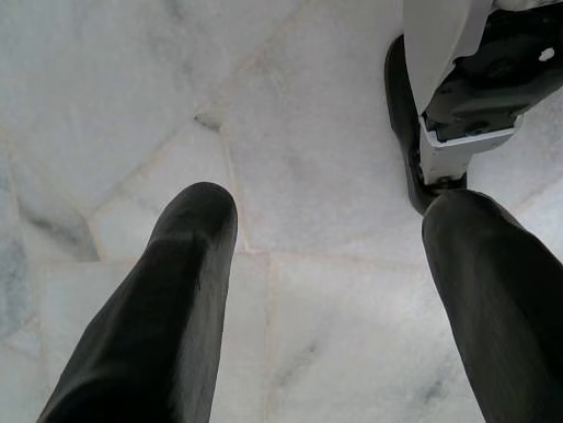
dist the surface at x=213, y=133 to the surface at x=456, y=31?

approx. 15.3 inches

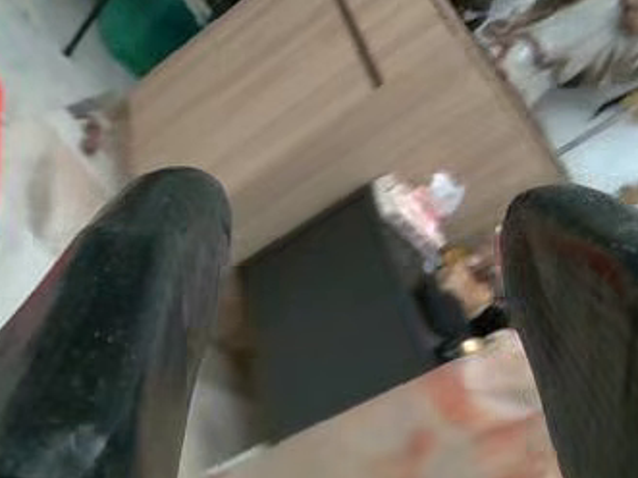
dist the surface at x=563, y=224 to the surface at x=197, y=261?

approx. 1.6 inches

